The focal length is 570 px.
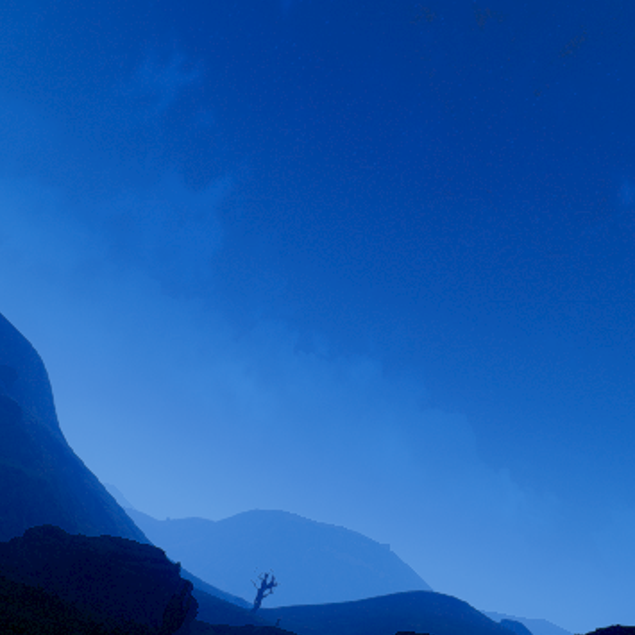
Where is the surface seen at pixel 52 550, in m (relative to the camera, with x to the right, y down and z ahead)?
(-19.21, 16.73, 42.59)

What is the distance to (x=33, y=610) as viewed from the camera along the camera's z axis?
18546mm

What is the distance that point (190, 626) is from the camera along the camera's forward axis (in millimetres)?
50982

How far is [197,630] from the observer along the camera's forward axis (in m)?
50.6

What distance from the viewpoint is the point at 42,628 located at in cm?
1428

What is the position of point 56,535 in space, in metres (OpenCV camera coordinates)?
(-20.20, 16.73, 45.34)

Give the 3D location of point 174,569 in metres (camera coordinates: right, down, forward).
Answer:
(-10.92, 19.10, 44.94)

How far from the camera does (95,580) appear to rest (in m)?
40.3

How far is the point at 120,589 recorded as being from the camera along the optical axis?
4073cm

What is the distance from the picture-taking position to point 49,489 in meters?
79.5

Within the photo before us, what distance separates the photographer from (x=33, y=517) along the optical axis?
72293 mm

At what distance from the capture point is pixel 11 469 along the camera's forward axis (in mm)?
75522
